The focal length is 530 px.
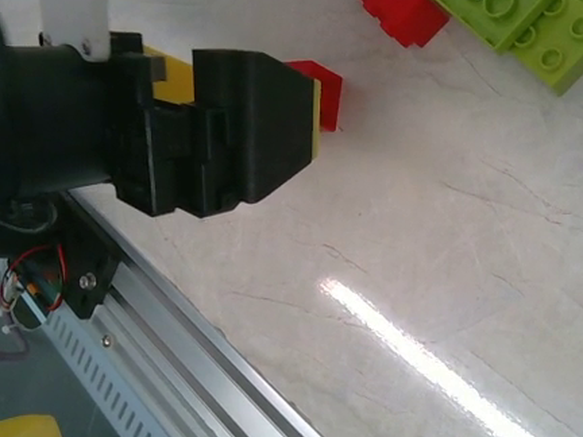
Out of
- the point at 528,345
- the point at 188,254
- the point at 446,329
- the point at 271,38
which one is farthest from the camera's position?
the point at 188,254

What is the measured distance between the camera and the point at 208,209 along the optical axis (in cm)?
21.0

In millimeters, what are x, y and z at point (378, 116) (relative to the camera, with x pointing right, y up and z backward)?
(48, 55, -290)

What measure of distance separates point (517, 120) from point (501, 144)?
0.043ft

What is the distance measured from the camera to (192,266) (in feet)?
1.21

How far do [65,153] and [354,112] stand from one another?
0.523ft

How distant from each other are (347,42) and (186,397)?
0.25 metres

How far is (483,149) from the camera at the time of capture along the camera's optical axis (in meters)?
0.25

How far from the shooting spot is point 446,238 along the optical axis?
0.26 m

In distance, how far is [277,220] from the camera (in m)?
0.33

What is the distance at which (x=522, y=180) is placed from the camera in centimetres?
24.2

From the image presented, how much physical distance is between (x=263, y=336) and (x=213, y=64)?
0.603 feet

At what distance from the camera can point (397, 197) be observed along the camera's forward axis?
0.28 metres

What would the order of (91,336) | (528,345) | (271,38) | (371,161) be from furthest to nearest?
(91,336) > (271,38) > (371,161) > (528,345)

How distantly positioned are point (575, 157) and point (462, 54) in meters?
0.08

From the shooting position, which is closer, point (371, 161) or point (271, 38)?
point (371, 161)

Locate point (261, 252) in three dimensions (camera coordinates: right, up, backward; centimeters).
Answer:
(-1.9, -2.2, -33.3)

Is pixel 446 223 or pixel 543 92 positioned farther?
pixel 446 223

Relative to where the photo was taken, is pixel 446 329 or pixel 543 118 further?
pixel 446 329

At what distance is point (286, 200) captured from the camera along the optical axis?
324 mm

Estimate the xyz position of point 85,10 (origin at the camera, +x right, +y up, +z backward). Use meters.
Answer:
(-0.077, 0.078, -0.205)

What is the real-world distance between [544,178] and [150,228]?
273 mm

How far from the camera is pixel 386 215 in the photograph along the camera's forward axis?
283 mm
